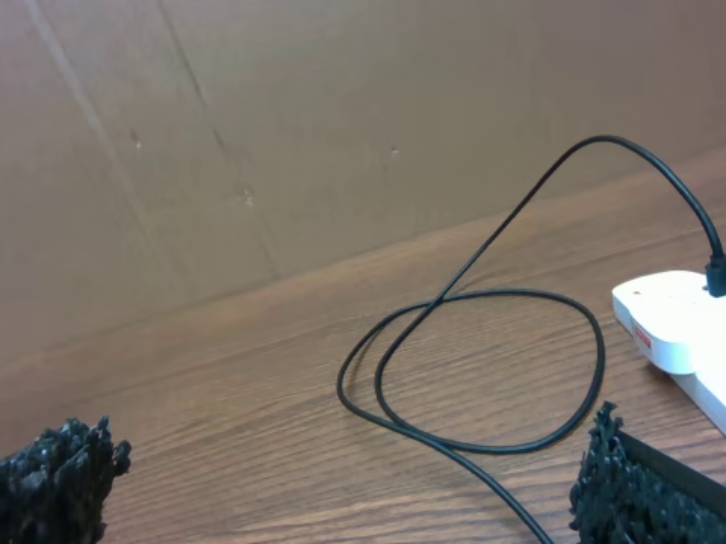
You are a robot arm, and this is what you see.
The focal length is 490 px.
Operator: Tell me the distance between the camera and the spot at (259, 136).
[a] 0.583 meters
[b] 0.843 meters
[c] 1.218 meters
Robot: [a] 0.583 meters
Operator: Distance from camera: which is greater, the spot at (123, 281) or the spot at (268, 508)?
[a] the spot at (268, 508)
[b] the spot at (123, 281)
Robot: [b] the spot at (123, 281)
Operator: Next, the distance between the spot at (268, 508) and the spot at (114, 407).
[a] 1.038 meters
[b] 0.138 meters
[c] 0.271 meters
[d] 0.530 meters
Robot: [c] 0.271 meters
